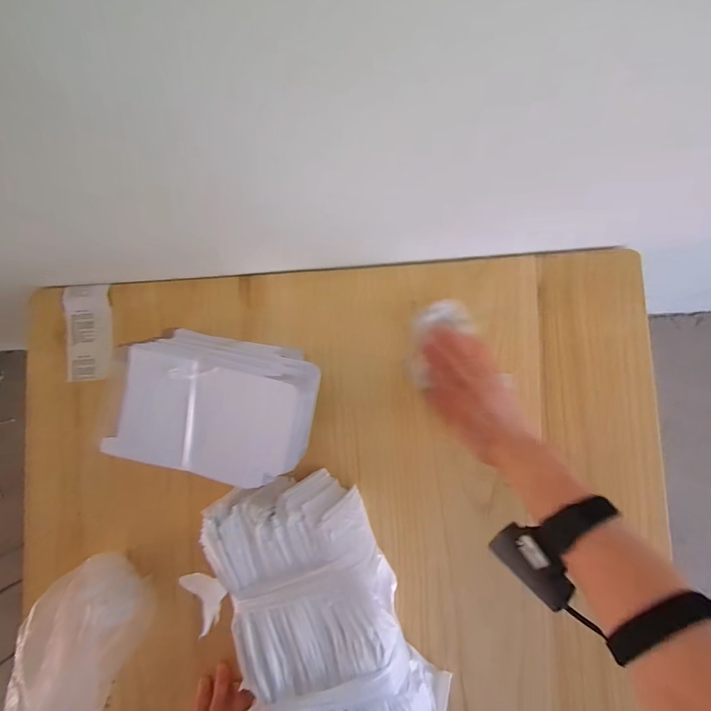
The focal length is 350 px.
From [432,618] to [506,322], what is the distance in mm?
355

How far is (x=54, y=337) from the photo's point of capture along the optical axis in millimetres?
466

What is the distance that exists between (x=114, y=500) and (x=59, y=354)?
0.667ft

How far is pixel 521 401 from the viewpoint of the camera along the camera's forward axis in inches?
16.03

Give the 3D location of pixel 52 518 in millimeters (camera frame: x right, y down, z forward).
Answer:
(-392, 211, 459)

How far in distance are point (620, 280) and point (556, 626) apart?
39.4 centimetres

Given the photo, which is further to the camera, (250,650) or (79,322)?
(79,322)

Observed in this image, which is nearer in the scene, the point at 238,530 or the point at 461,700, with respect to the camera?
the point at 238,530

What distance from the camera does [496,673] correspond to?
394 mm

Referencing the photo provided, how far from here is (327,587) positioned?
1.113 ft

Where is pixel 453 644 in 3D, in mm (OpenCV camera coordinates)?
(112, 330, 404)

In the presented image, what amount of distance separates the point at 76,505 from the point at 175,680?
0.812ft

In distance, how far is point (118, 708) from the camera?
17.04 inches

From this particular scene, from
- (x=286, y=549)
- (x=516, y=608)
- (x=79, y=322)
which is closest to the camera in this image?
(x=286, y=549)

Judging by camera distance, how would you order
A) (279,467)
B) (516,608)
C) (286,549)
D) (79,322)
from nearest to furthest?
(279,467) → (286,549) → (516,608) → (79,322)

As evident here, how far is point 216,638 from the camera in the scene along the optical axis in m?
0.424

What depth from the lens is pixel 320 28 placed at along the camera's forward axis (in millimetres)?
535

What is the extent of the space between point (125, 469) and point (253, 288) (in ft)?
0.931

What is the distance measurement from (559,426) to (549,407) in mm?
25

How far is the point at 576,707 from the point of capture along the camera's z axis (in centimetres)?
38.3

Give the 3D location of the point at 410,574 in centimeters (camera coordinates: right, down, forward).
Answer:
(6.4, 25.7, 41.4)

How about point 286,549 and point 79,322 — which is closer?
point 286,549

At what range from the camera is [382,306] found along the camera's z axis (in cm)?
43.4
